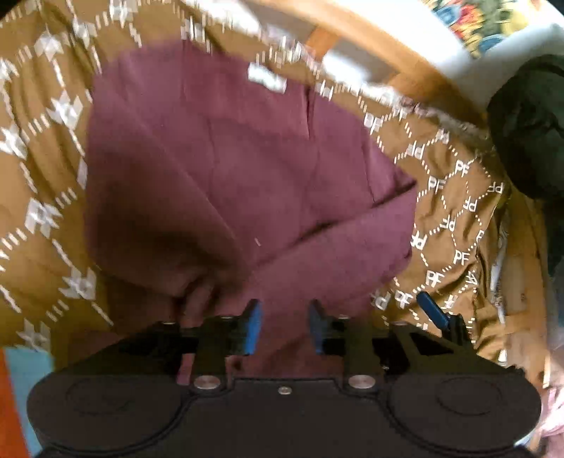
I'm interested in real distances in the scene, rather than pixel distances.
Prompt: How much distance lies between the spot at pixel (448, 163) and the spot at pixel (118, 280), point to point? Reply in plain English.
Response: The distance is about 0.513 m.

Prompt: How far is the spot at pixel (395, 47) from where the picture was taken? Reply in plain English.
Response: The depth is 0.335 m.

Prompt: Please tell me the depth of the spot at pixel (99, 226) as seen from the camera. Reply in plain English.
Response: The camera is 0.198 m from the spot at pixel (99, 226).

